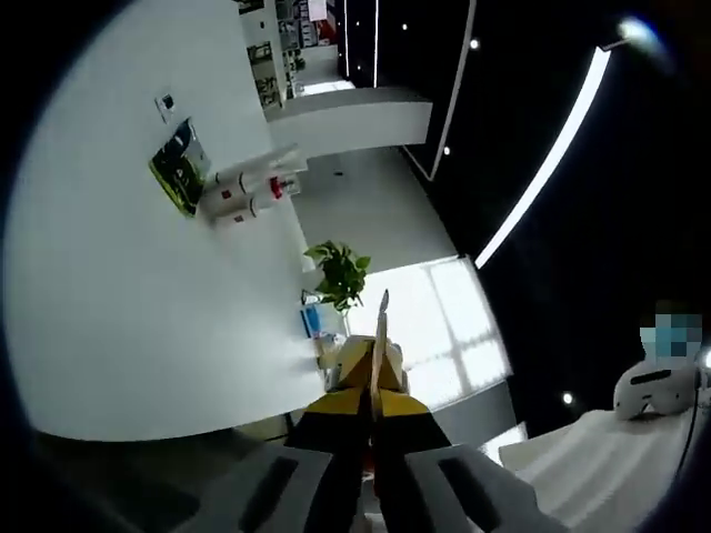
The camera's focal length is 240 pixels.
Q: What distance is the leafy green potted plant at x=339, y=272 from the camera at? I need it in cm.
A: 119cm
Q: Is point x=364, y=98 farther from the camera than the green-and-black packet at x=180, y=167, or is it the other way around?
A: point x=364, y=98
Q: For this image, determine the depth of point x=321, y=247. I need it in cm.
A: 126cm
Q: From the camera's viewpoint, is point x=543, y=260 closer in than point x=420, y=114? Return a boolean.
A: true
Q: If you measured from the camera, would point x=334, y=178 or point x=204, y=222 be closer?
A: point x=204, y=222
